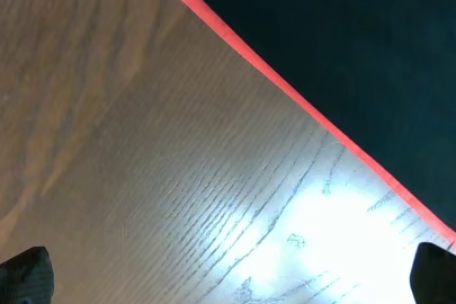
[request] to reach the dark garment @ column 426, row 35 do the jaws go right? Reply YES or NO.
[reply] YES
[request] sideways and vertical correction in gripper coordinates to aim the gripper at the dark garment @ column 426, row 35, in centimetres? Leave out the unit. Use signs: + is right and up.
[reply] (14.1, 3.2)
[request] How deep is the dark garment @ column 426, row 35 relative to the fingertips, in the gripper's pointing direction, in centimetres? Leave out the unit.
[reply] 19.9
